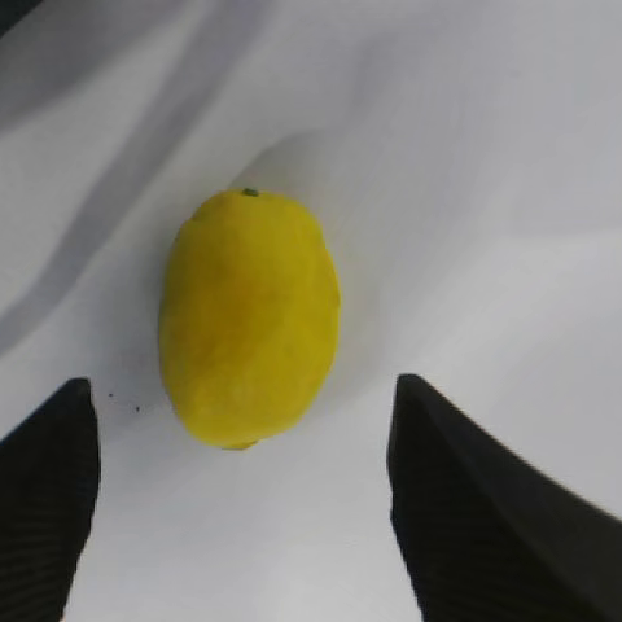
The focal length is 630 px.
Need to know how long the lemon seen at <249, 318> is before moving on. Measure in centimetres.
About 7.4 centimetres.

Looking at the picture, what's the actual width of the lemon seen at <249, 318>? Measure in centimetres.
It's about 5.1 centimetres across.

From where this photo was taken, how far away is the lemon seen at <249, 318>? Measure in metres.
The camera is 0.162 metres from the lemon seen at <249, 318>.

